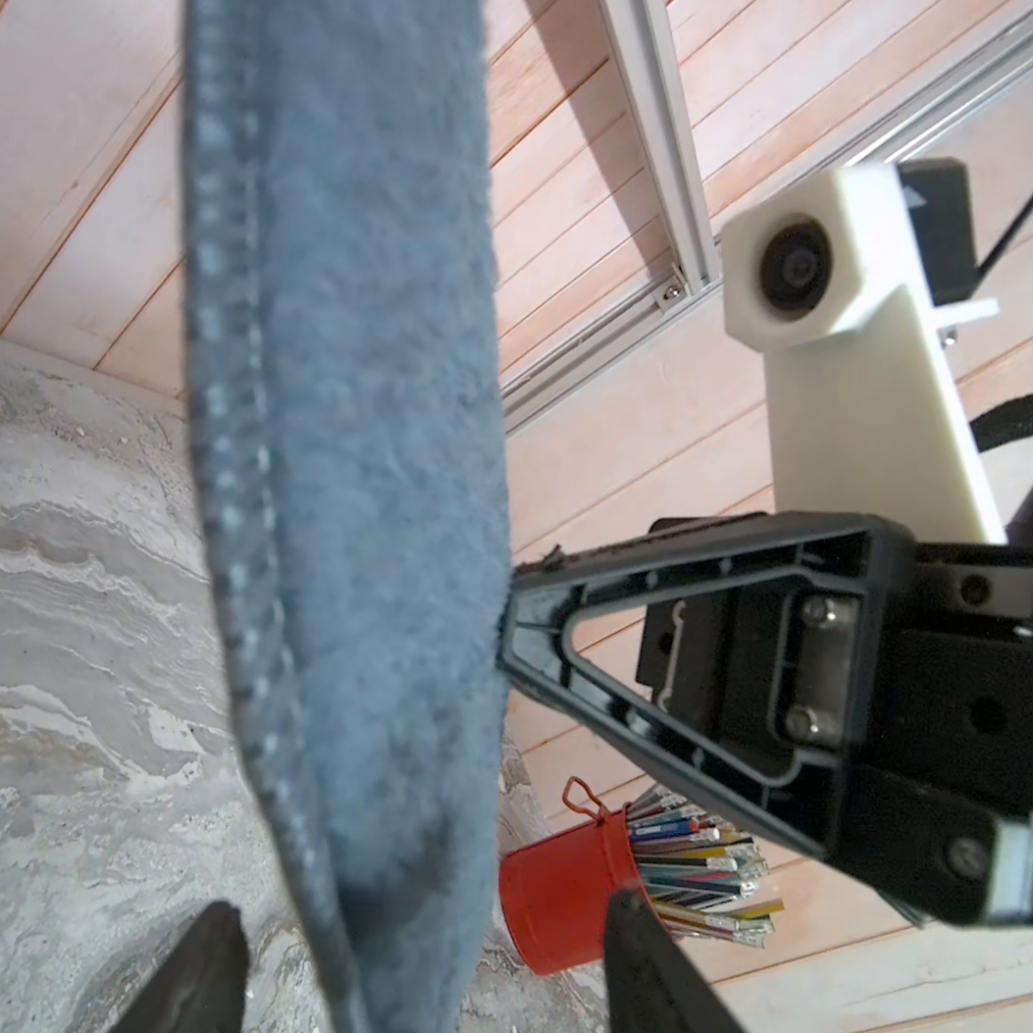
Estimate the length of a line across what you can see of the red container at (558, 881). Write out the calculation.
True size ≈ 12.7 cm
Edge pixels: (520, 955), (618, 811)
Size in pixels = √((618 - 520)² + (955 - 811)²) = 174 px
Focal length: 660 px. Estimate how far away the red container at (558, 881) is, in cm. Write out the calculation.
Distance from the camera = focal length · true size / size in pixels = 660 · 12.7 / 174 = 48.2 cm
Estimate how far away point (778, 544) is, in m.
0.13
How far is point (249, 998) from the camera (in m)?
0.31
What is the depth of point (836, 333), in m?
0.14
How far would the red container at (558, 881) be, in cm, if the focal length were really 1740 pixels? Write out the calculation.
Distance from the camera = focal length · true size / size in pixels = 1740 · 12.7 / 174 = 127.0 cm
